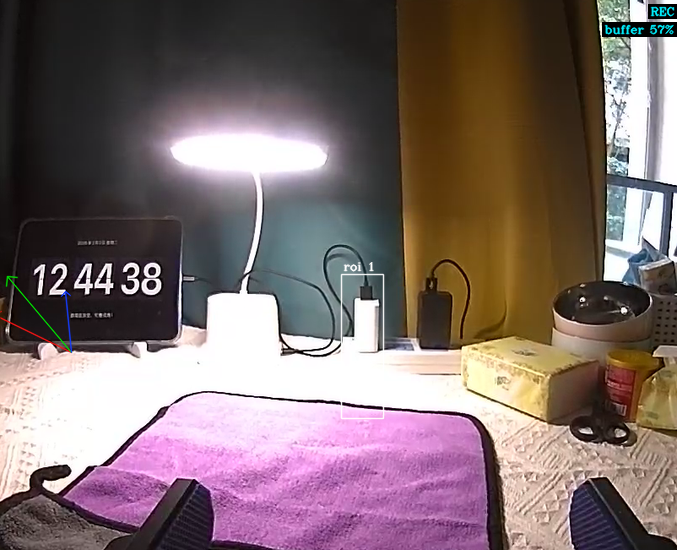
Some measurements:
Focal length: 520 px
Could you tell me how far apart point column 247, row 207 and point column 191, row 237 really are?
9.8 cm
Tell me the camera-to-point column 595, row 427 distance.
43.0 cm
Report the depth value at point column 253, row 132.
66.9 cm
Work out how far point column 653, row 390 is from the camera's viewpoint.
41.9 cm
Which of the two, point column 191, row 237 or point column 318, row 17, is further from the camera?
point column 191, row 237
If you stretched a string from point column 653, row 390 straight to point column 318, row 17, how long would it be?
59.0 cm
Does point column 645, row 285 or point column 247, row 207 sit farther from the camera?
point column 247, row 207
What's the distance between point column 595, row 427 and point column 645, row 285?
22.1 cm
